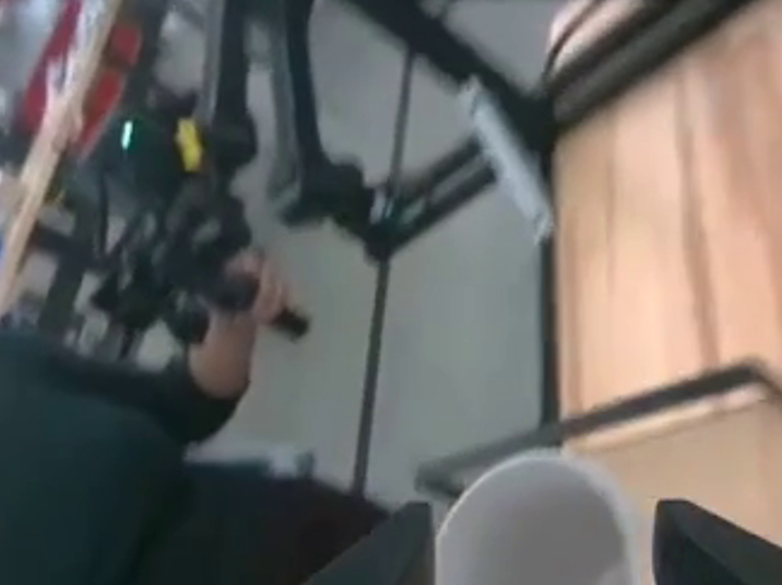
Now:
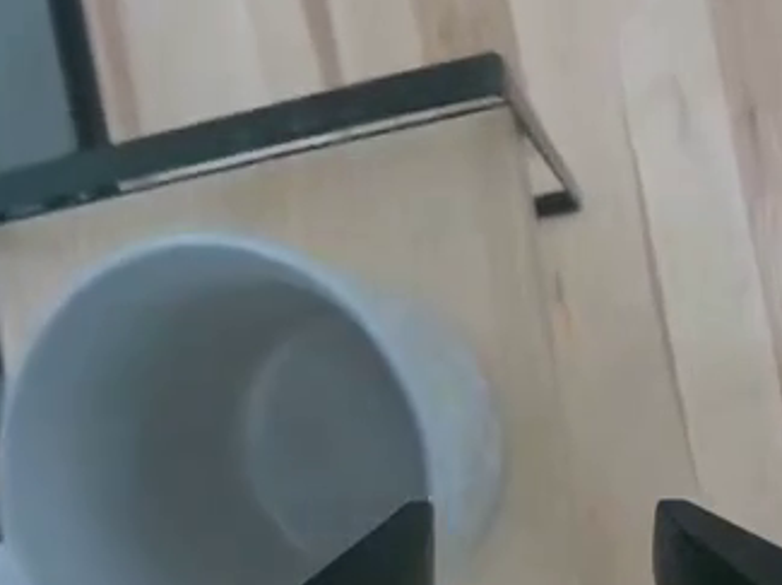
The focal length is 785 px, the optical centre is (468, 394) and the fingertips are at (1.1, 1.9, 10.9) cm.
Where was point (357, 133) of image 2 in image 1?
[683, 419]
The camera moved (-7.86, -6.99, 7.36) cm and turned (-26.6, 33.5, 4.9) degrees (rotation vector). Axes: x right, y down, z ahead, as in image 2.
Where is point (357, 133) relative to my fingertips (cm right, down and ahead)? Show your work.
In image 1: (683, 419)
Lens distortion: small
Corrected for the turn = (683, 419) rotated by (26.6, -33.5, -4.9) degrees = (182, 18)
Disparity in x = 182 - 357 = -175 px
Pixels from centre = 182 - 468 = -286 px
Depth = (focal length * move right - pixels from centre * move ahead) / disparity = (785 * (-7.86) - (-286) * 7.36) / (-175) = (-6170.1 - (-2104.96)) / (-175) = -4065.14 / (-175) = 23.2 cm
Right of the camera = (x - centre x) * depth / focal length = (357 - 468) * 23.2 / 785 = -3.3 cm
Down from the camera = (y - centre y) * depth / focal length = (133 - 394) * 23.2 / 785 = -7.7 cm
Offset = (right, down, depth) - fingertips = (-3.3, -7.7, 23.2) - (1.1, 1.9, 10.9) = (-4.4, -9.6, 12.3) cm
Between the fingers? no
